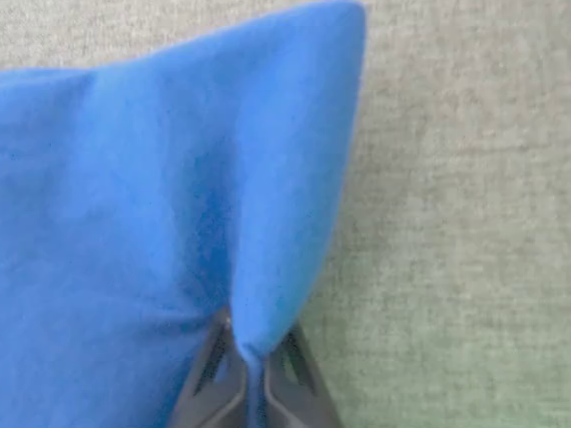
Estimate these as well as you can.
What's the camera's distance to the blue cloth seen at x=18, y=297 in cm?
9.3 cm
I need to know: is the surface at x=12, y=131 over 7.2 cm from the camera? True or false?
True
closest to cam between the surface at x=132, y=269 and the surface at x=397, y=13?
The surface at x=132, y=269
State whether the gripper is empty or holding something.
Holding something
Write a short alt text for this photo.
A gripper pinches a piece of blue fabric above a woven grey-beige surface.
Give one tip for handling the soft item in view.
Keep a firm pinch on the fabric and lift it slowly so it doesn't slip or bunch up.
